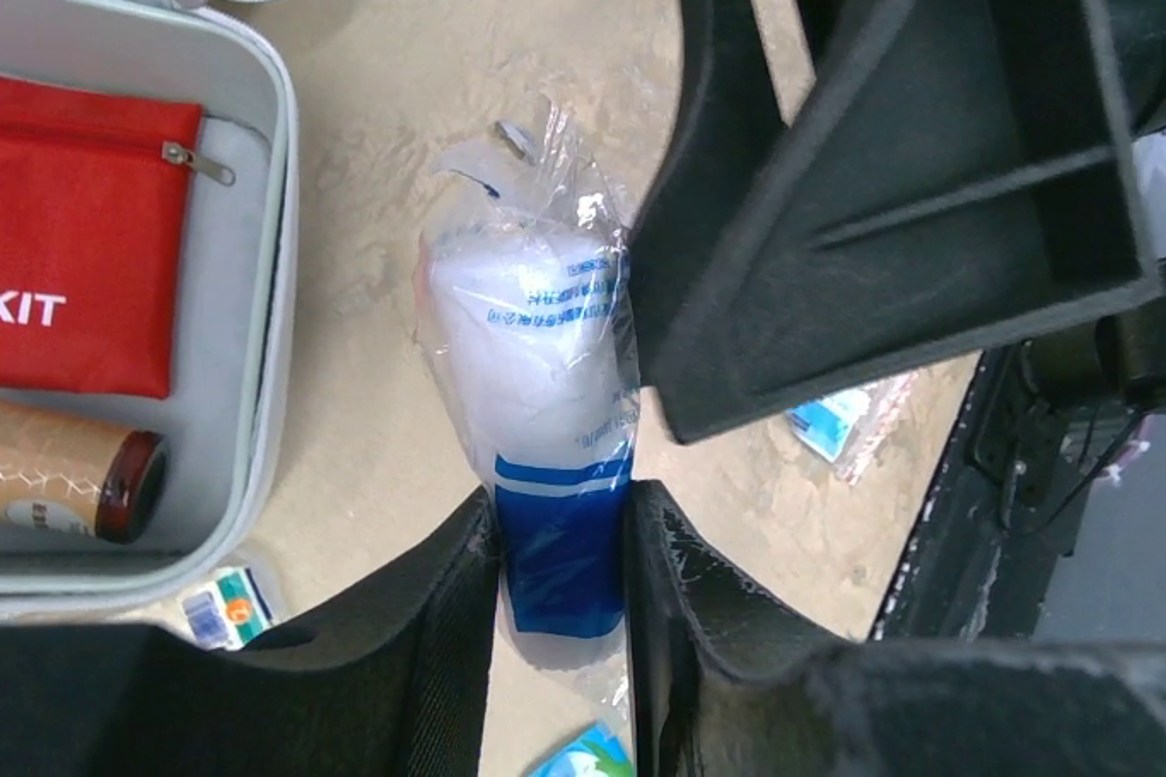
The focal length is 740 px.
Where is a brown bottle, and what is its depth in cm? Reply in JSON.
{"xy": [4, 461], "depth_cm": 26.0}
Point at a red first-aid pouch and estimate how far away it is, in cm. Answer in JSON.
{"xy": [33, 171], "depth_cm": 29.8}
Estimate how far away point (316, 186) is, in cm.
36.9
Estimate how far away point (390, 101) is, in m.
0.391
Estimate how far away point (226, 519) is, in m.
0.258
